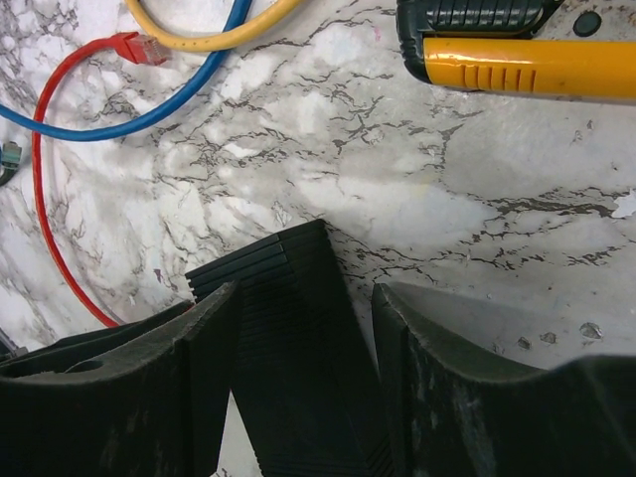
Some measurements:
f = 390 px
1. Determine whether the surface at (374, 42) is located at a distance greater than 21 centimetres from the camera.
no
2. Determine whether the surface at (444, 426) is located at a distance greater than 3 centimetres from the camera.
yes
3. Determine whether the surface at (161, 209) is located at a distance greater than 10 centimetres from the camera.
yes
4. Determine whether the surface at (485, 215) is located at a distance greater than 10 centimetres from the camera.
yes
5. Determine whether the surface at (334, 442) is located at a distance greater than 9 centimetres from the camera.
yes
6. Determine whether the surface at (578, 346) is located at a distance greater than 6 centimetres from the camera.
yes
